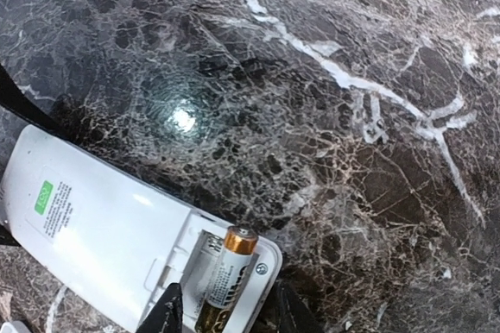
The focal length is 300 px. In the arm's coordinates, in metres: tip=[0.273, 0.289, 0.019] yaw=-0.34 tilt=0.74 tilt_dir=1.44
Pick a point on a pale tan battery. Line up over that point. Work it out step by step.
Pale tan battery: at (240, 240)
Going straight down, the gripper lands at: (228, 295)
Error right in the picture ~ 0.006 m
Error up in the picture ~ 0.020 m
Picture right, in the arm's axes = (cos(yaw), sin(yaw)) = (cos(-0.34), sin(-0.34)) = (0.943, -0.333)
Picture up, in the arm's axes = (-sin(yaw), cos(yaw)) = (0.333, 0.943)
Move = error right * picture right + error up * picture up = 0.006 * (0.943, -0.333) + 0.020 * (0.333, 0.943) = (0.012, 0.017) m
Goal = tip + move = (0.273, 0.289) + (0.012, 0.017) = (0.285, 0.306) m
Length of the move = sqrt(0.012**2 + 0.017**2) = 0.021 m
Lined up to begin with (within 0.02 m)? 0.021 >= 0.02, so no
